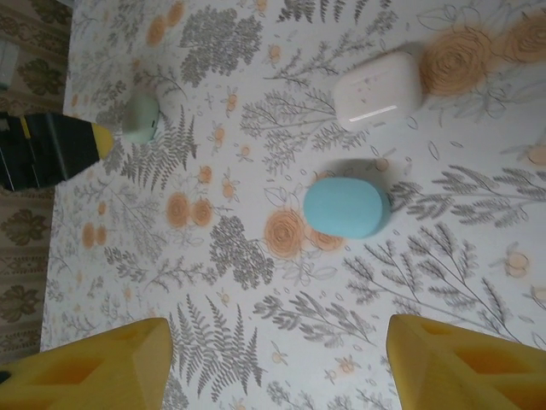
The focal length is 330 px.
(1) Considering only the image's vertical axis, to reach the white case at (378, 89), which way does the blue case at (345, 207) need to move?
Solution: Up
(2) Is the white case at (378, 89) too wide to fit between gripper fingers opened all the way to 0.075 m?
Solution: No
(3) Would the robot find the blue case at (345, 207) too wide for its fingers, which open to 0.018 m?
Solution: Yes
